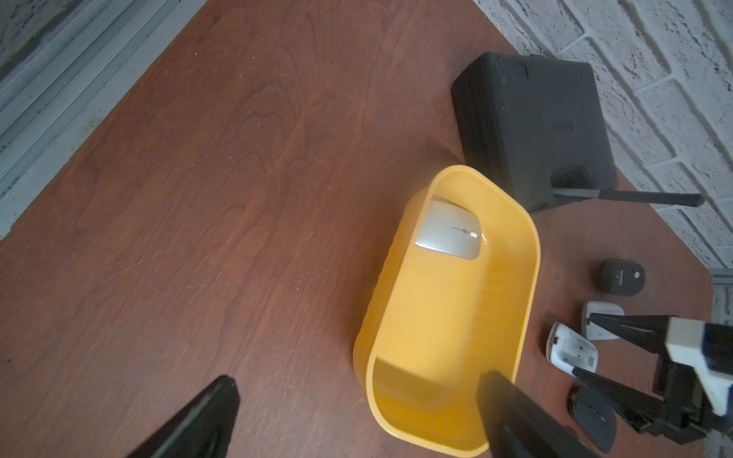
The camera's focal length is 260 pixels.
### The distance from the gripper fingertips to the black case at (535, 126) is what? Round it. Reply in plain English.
The gap from the gripper tips to the black case at (535, 126) is around 0.37 meters.

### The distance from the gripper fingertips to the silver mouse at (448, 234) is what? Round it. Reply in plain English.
The gap from the gripper tips to the silver mouse at (448, 234) is around 0.23 meters.

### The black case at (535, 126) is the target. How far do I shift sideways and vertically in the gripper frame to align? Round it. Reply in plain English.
To center the black case at (535, 126) on the tool axis, the gripper moves 0.22 meters right and 0.06 meters up.

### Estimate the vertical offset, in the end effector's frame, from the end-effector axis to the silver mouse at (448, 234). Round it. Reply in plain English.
The up/down move of the end effector in its own frame that lines it up with the silver mouse at (448, 234) is 0.04 meters down.

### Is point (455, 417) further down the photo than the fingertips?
Yes.

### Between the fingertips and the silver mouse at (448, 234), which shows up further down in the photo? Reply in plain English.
In the photo, the fingertips appear further down.

